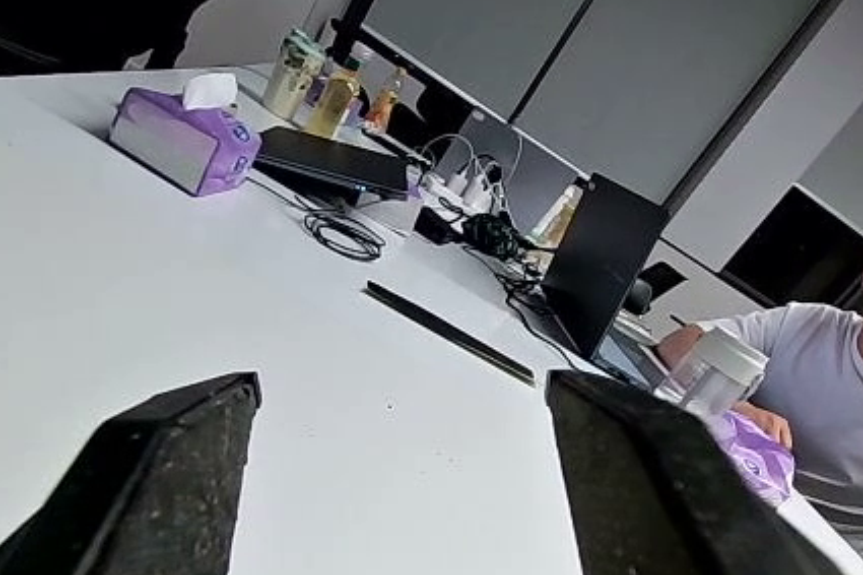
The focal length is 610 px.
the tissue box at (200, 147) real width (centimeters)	6.6
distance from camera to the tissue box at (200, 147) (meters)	0.538
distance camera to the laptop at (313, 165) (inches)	30.5
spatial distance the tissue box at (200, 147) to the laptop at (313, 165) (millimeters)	253
